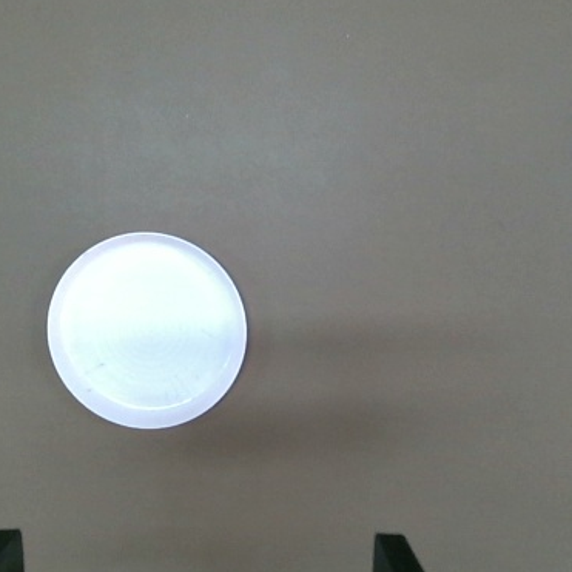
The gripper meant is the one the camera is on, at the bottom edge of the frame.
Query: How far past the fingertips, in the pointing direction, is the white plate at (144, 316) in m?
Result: 0.399
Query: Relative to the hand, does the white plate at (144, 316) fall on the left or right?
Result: left
